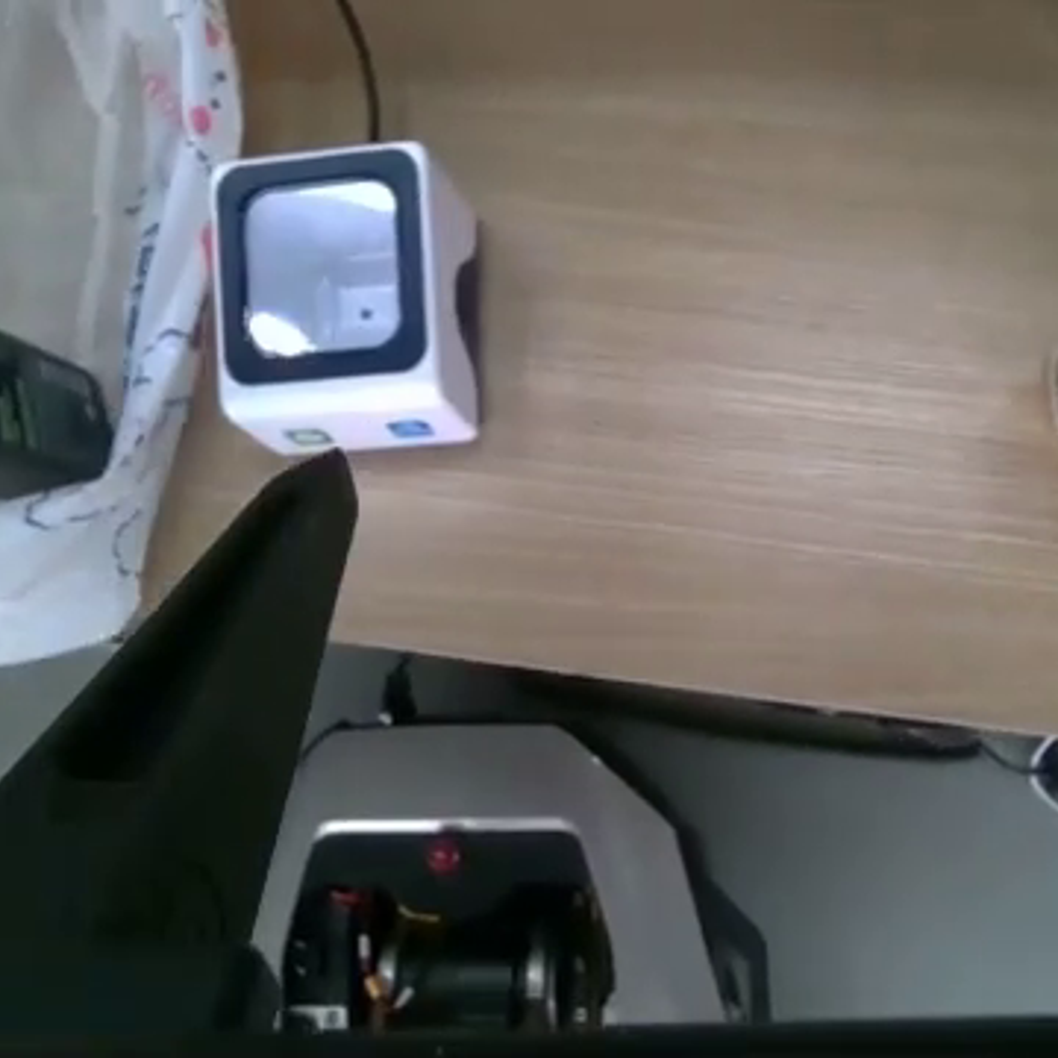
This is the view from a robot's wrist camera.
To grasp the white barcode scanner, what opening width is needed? roughly 10.7 centimeters
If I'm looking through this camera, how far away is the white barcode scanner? 37.4 centimeters, roughly.
